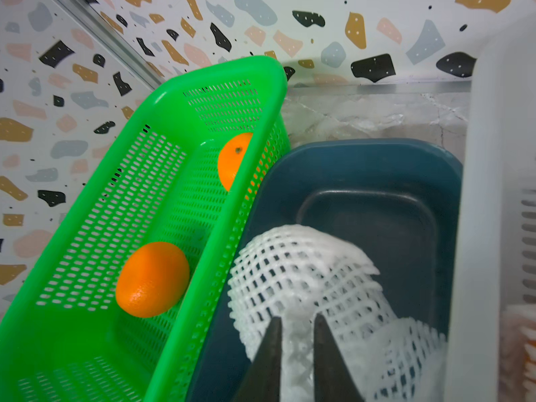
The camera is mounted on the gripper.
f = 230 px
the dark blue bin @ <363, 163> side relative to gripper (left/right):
right
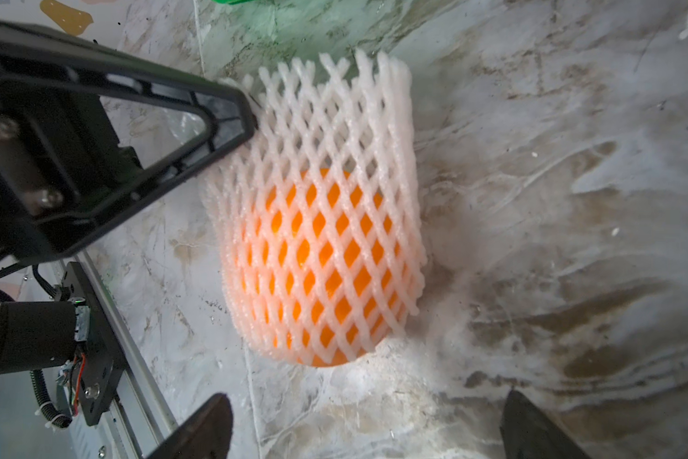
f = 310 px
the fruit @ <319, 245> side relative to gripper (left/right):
left
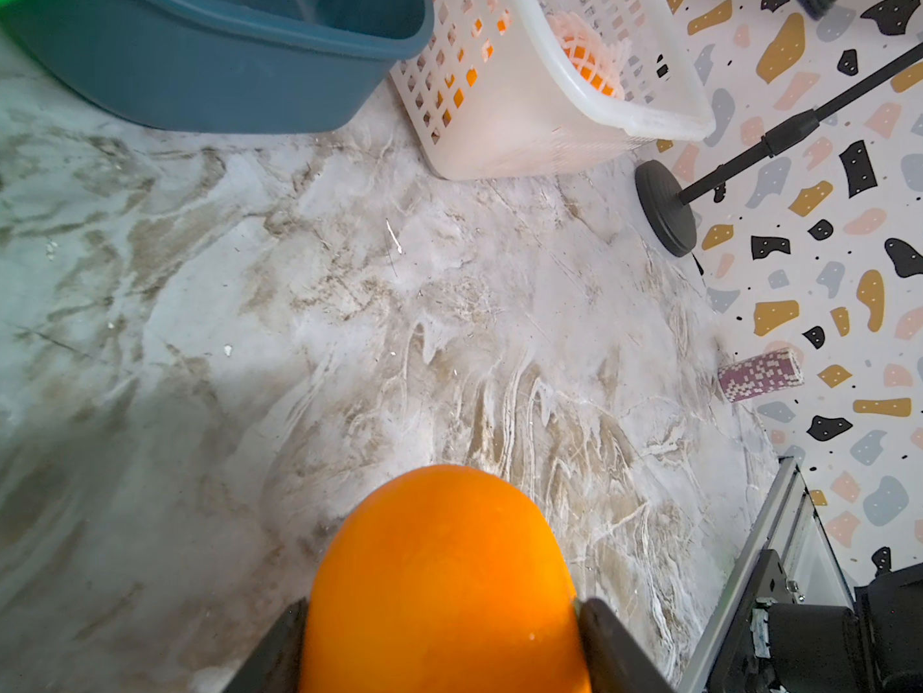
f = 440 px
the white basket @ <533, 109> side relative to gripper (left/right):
right
